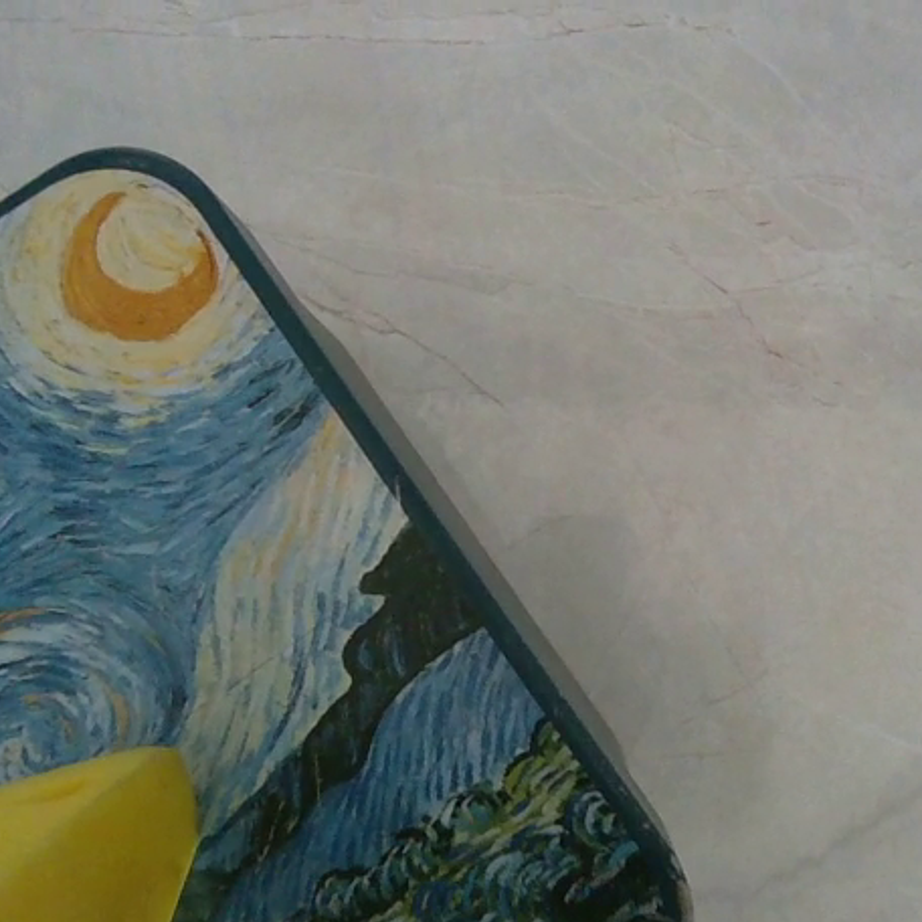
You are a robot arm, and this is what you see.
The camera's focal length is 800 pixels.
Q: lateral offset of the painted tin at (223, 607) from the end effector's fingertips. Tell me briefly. I'd say 4.0 centimeters to the left.
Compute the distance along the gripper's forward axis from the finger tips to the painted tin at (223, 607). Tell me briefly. Approximately 1.1 centimeters.
